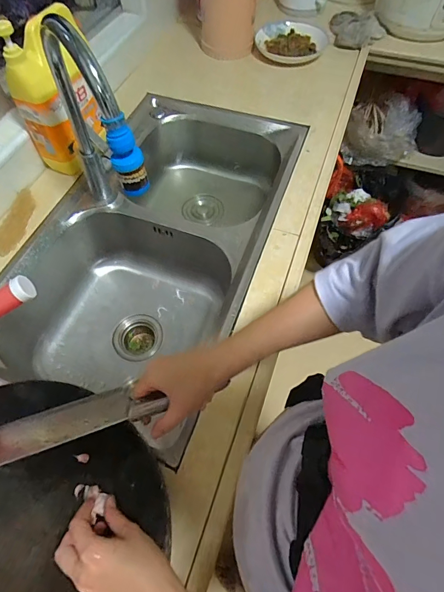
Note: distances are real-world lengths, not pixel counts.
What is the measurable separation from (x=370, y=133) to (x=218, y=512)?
1256 millimetres

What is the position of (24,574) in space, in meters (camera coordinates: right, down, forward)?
(-0.220, 0.307, 0.415)

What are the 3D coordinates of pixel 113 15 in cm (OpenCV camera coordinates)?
(-30.9, -80.2, 98.8)

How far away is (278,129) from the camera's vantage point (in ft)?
2.809

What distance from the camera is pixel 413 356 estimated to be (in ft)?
0.745

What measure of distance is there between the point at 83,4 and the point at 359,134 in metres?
0.965

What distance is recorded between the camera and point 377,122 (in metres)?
1.240

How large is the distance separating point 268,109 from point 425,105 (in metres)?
0.495

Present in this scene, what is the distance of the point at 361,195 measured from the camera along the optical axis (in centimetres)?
133.1

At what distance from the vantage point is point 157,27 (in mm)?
986

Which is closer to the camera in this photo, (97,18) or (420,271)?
(420,271)

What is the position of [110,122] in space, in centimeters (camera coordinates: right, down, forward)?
(-13.8, -21.4, 43.4)

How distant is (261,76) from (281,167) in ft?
1.099

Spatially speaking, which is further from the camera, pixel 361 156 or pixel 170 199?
pixel 361 156

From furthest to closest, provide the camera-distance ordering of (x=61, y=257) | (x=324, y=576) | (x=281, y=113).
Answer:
1. (x=281, y=113)
2. (x=61, y=257)
3. (x=324, y=576)

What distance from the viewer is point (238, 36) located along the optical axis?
97.2 centimetres

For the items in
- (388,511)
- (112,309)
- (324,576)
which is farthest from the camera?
(112,309)

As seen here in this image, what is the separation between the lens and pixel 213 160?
3.367ft

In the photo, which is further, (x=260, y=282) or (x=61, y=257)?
(x=61, y=257)

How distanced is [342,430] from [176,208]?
0.876m

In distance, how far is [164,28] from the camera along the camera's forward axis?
99.0cm

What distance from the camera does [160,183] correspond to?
991mm

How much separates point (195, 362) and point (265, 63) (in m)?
0.926
